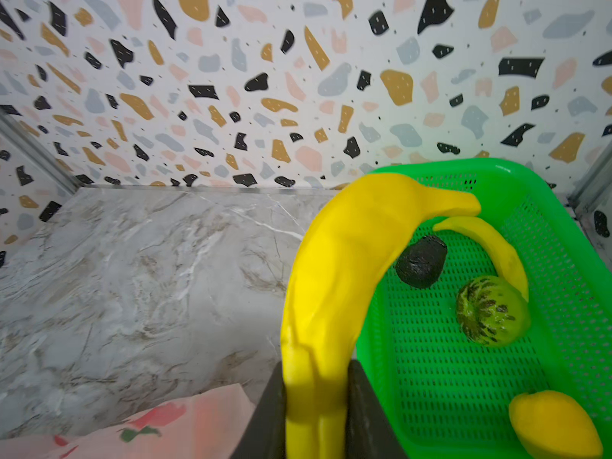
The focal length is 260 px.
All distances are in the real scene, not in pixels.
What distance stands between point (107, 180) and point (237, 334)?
0.613m

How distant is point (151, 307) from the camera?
17.95 inches

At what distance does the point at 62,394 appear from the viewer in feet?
1.307

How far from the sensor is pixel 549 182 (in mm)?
436

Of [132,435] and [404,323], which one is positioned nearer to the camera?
[132,435]

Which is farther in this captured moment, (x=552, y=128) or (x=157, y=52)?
(x=157, y=52)

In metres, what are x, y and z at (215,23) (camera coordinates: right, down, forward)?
(-0.133, -0.284, 0.386)

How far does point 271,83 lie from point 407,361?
1.452 feet

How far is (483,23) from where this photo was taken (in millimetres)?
308

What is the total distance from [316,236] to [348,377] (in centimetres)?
4.3

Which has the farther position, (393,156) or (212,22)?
(393,156)

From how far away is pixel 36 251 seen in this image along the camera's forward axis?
60.8cm

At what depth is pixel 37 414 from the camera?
0.388 meters

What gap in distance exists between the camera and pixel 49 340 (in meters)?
0.458

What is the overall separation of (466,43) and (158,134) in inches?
22.83

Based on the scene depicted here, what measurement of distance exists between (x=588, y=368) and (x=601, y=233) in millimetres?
280

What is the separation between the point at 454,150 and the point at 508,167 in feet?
0.309

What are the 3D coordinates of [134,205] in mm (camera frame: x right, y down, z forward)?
(-411, -54, 640)

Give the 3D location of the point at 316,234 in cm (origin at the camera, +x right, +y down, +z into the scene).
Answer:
(0.4, 0.2, 9.2)

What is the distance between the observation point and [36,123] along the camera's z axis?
622mm

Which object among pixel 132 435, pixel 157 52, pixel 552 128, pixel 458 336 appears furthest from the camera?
pixel 157 52

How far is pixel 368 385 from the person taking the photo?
0.073 metres

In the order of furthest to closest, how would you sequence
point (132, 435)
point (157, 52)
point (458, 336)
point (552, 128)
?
point (157, 52) → point (552, 128) → point (458, 336) → point (132, 435)
